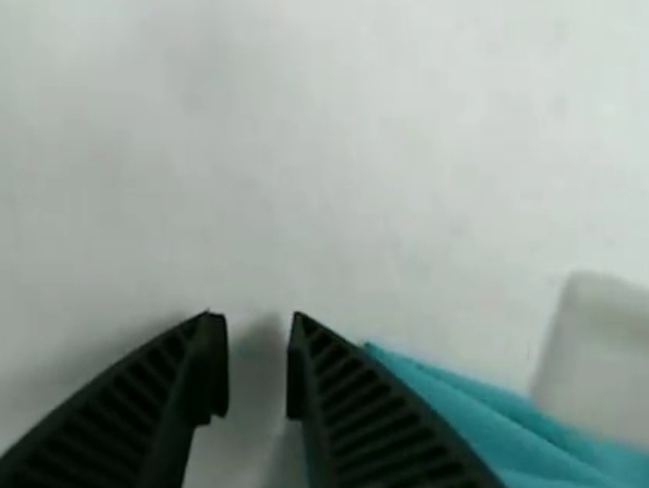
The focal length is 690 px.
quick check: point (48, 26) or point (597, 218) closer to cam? Point (48, 26)
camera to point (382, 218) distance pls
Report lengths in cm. 13.5 centimeters
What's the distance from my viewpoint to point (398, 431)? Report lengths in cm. 9.9 centimeters
